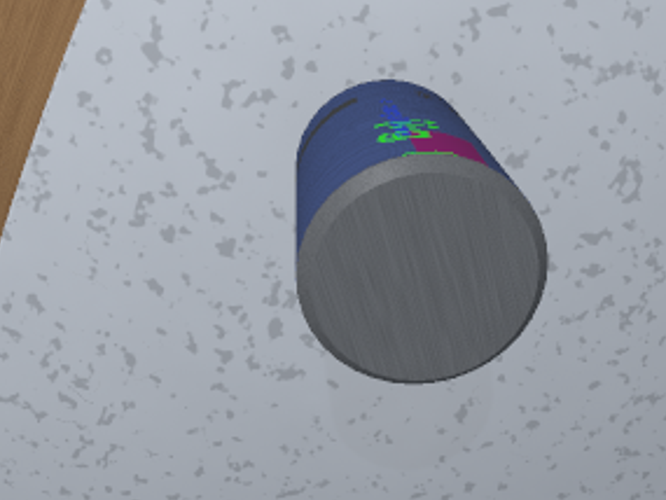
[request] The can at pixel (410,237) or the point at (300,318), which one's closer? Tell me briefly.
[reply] The nearer one is the can at pixel (410,237).
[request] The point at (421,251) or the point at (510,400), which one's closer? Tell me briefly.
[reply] The nearer one is the point at (421,251).
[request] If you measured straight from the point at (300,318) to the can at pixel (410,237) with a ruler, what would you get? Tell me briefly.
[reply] About 0.143 meters.
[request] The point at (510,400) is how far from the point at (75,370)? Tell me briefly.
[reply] Looks like 0.214 meters.
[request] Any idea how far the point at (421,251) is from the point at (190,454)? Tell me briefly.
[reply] I get 0.215 meters.
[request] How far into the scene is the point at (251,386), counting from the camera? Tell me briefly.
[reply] Roughly 0.356 meters from the viewpoint.
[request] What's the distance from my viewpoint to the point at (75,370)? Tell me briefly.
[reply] Roughly 0.348 meters from the viewpoint.
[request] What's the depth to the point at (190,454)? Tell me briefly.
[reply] Close to 0.371 meters.
